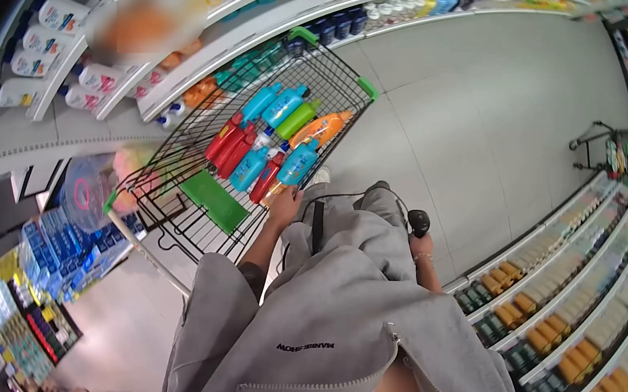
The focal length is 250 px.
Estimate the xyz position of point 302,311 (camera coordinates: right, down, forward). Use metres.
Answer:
(-0.015, 0.130, 0.260)

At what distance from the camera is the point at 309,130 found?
0.957m

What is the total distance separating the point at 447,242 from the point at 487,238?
14.40 inches

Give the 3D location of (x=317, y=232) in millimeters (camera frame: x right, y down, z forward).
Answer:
(9, 81, 548)

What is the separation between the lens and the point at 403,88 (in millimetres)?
1423

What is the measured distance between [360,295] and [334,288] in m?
0.042

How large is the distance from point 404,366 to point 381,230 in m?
0.308

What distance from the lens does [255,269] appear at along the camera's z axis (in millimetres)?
437

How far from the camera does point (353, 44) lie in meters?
1.354

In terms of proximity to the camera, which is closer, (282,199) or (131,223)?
(282,199)

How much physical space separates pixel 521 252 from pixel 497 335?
27.91 inches

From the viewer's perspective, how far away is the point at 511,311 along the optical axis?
1.074 m

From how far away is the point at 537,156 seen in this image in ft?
4.638

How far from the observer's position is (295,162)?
3.050 ft

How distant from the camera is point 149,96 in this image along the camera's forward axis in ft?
2.927

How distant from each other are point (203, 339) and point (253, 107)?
0.886 m

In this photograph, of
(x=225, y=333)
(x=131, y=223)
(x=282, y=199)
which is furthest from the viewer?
(x=131, y=223)

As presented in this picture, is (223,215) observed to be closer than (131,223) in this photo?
Yes

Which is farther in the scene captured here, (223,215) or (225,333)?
(223,215)

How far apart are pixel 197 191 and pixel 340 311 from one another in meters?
0.721

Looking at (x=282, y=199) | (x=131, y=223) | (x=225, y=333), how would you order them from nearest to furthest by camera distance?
(x=225, y=333), (x=282, y=199), (x=131, y=223)

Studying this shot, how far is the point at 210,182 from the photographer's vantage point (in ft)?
2.986

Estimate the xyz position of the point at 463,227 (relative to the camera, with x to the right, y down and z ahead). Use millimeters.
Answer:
(1068, 213, 1547)
